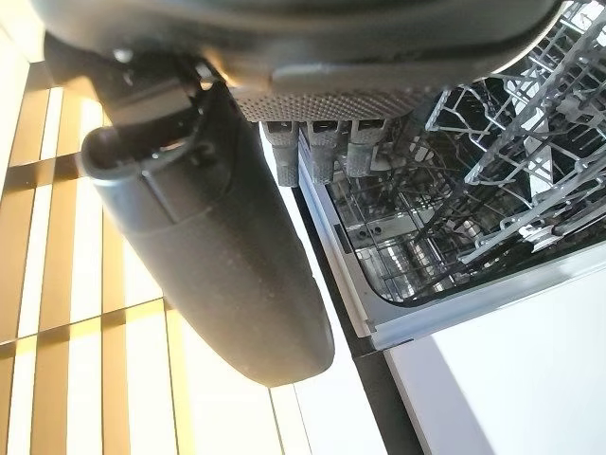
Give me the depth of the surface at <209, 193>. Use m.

0.046 m or so.

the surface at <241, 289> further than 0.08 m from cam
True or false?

false

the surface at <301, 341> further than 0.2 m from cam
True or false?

false

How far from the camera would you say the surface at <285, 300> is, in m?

Depth: 0.063 m.

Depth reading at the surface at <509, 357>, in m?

That's 0.222 m.

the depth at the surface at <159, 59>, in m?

Maybe 0.042 m.

